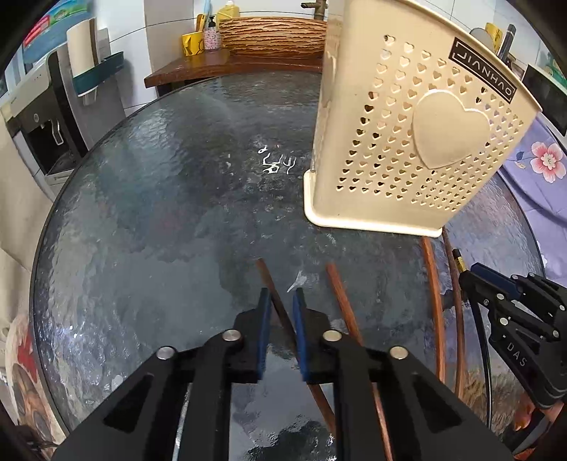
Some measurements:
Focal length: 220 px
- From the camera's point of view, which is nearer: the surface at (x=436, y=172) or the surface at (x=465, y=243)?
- the surface at (x=436, y=172)
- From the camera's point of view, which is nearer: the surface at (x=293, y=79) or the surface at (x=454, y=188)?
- the surface at (x=454, y=188)
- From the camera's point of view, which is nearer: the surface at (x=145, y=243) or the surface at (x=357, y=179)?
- the surface at (x=357, y=179)
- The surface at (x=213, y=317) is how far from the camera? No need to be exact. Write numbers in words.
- one hundred twenty-three millimetres
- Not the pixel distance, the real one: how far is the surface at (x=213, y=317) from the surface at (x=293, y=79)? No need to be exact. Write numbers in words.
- four hundred forty-eight millimetres
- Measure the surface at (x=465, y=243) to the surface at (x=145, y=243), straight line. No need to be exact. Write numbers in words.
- two hundred ninety-eight millimetres
